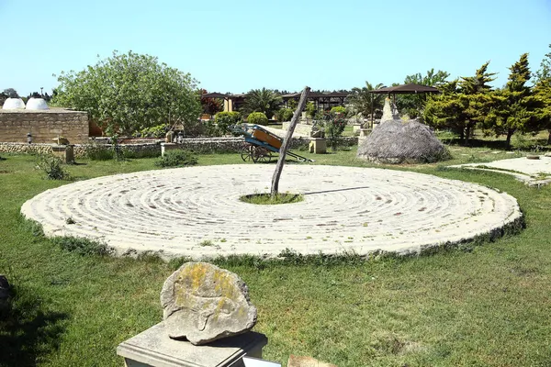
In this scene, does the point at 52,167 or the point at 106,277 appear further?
the point at 52,167

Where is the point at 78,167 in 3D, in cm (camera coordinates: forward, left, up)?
(1594, 640, 52)

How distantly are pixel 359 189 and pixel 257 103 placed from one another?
35.5m

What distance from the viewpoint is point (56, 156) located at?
1705cm

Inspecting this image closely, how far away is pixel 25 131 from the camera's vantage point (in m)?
20.6

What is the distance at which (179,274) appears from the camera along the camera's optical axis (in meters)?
3.31

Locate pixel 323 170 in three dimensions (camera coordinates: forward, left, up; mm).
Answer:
(14281, -1403, 388)

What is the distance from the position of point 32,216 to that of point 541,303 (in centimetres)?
754

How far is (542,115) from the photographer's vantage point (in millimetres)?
19828

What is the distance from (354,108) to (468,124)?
21.7 m

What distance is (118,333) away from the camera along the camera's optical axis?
14.8 feet

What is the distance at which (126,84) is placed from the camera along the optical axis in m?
26.1

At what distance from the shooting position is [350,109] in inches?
1841

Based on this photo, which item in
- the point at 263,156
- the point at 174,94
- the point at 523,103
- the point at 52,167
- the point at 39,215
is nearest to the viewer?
the point at 39,215

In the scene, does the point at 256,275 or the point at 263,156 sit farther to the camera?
the point at 263,156

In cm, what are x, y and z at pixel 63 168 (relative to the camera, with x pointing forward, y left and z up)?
(1551, 669, 48)

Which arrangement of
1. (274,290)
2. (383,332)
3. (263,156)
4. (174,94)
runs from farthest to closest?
1. (174,94)
2. (263,156)
3. (274,290)
4. (383,332)

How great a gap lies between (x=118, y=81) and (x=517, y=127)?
19963 mm

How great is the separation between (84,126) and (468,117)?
1717 centimetres

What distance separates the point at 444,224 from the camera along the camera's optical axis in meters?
7.80

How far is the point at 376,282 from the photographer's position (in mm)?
5742

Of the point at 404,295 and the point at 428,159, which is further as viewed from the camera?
the point at 428,159

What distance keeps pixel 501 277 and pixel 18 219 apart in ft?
25.2
